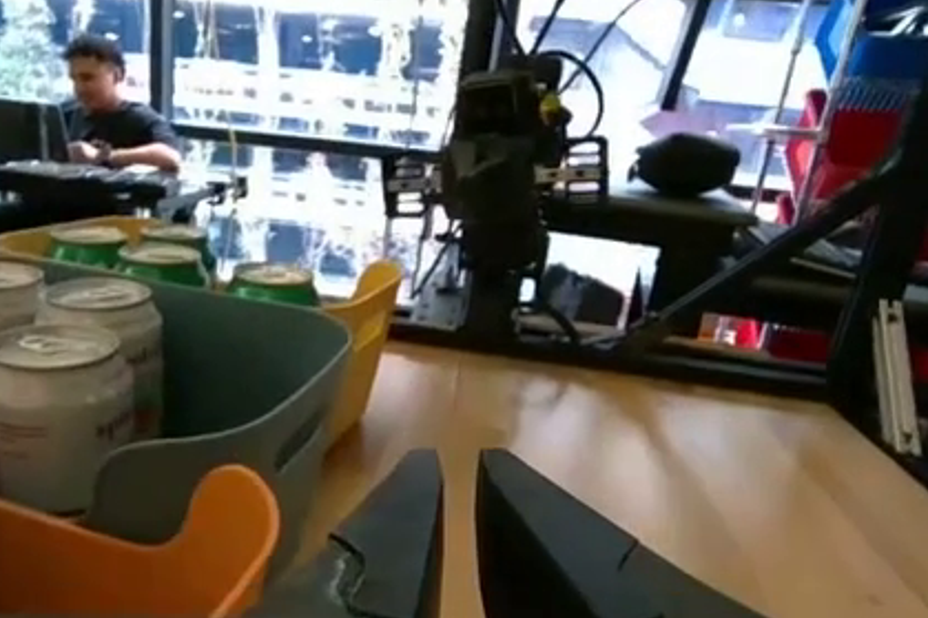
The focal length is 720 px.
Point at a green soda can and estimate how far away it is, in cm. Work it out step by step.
Pixel: (83, 244)
Edges: (52, 248), (122, 248)
Size in the image = 122 − 52 = 70 px
Actual size ≈ 4.7 cm
Distance from the camera = focal length × actual size ÷ size in the image = 720 × 4.7 ÷ 70 = 48.3 cm
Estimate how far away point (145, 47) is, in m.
3.22
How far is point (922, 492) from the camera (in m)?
0.54
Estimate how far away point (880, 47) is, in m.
1.92
